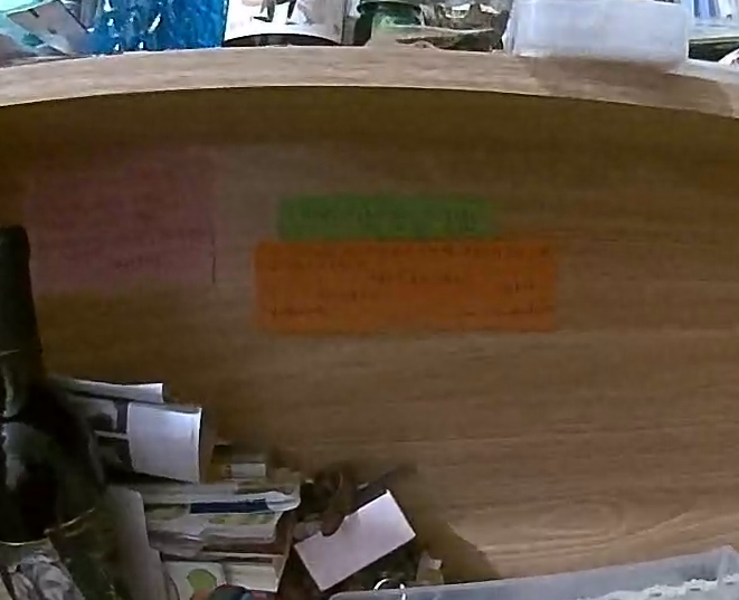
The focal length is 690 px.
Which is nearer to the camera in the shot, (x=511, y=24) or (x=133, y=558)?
(x=511, y=24)

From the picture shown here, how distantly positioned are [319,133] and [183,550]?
9.93 inches

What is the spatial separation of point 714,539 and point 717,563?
0.144 m

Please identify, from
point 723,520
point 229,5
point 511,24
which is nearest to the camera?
point 511,24

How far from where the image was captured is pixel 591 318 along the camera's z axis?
47.6cm

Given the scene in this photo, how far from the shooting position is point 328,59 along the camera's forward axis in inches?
9.22

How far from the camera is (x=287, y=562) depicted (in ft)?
1.363

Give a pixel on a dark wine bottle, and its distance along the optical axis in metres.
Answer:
(18, 412), 0.288 metres

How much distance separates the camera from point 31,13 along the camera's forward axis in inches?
10.33

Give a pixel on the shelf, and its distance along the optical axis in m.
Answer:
(445,86), 0.238 m

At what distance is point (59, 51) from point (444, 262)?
11.33 inches

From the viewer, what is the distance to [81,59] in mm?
231

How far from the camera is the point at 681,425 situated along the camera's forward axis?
489 mm

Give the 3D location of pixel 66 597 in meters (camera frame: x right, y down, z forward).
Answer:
(-0.151, 0.129, 0.281)

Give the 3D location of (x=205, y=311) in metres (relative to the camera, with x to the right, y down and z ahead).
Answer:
(-0.114, 0.005, 0.464)

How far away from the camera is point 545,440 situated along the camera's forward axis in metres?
0.487

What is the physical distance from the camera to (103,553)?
0.298 metres

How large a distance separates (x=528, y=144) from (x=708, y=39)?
0.630 ft

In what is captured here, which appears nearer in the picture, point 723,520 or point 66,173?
point 66,173
